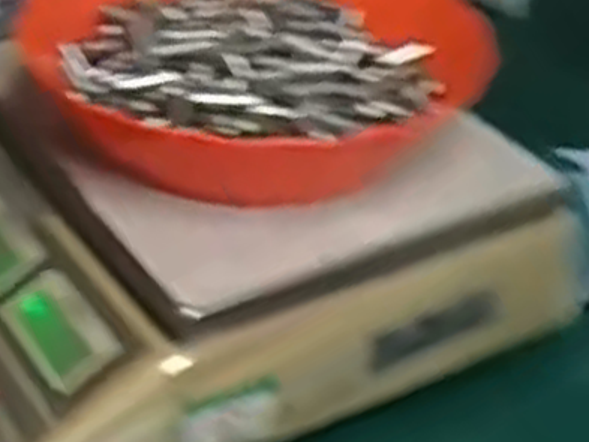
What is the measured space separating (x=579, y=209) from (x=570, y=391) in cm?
13.2

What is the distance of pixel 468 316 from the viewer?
550 millimetres

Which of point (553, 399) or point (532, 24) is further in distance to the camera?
point (532, 24)

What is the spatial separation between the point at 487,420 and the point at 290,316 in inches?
8.72

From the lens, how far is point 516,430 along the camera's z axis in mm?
672

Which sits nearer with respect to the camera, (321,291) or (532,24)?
(321,291)

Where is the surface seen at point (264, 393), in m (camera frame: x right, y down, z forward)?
(-0.013, 0.072, 0.487)

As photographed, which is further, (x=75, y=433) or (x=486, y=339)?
(x=486, y=339)

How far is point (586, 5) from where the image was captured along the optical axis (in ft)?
3.220

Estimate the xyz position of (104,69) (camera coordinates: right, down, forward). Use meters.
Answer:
(-0.088, -0.070, 0.538)

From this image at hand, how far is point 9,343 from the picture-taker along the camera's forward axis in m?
0.498

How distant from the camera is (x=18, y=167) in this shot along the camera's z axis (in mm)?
544

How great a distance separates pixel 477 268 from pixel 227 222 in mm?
123

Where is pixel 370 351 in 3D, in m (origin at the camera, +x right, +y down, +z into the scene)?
(0.034, 0.058, 0.520)

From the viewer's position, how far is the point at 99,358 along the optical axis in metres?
0.473

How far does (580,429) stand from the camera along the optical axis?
68.3 cm

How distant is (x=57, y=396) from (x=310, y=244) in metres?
0.122

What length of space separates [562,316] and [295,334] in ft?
0.557

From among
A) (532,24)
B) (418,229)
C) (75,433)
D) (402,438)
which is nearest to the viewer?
(75,433)

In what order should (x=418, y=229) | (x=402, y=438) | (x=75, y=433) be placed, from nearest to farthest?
(x=75, y=433), (x=418, y=229), (x=402, y=438)

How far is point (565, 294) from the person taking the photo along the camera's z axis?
588 millimetres

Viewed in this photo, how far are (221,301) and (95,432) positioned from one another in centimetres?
7.2

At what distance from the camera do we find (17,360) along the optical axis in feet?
1.617
